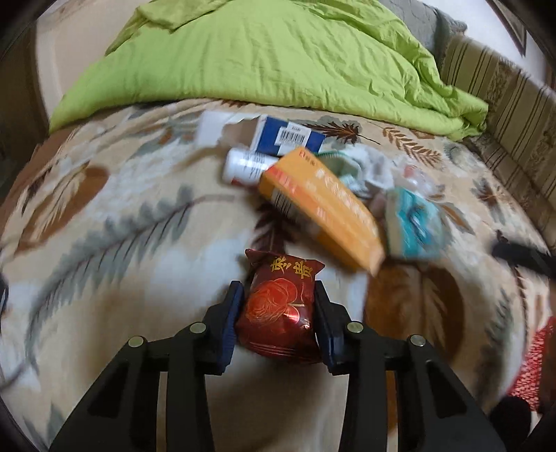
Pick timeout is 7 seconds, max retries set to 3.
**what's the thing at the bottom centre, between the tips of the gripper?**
a shiny reddish-brown foil packet

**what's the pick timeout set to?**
7 seconds

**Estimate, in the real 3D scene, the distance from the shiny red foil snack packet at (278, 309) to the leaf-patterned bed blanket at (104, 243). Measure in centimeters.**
15.4 centimeters

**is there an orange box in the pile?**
Yes, there's an orange box in the pile.

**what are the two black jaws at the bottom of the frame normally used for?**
They're used for gripping and picking up objects.

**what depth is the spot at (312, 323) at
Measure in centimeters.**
9.3 centimeters

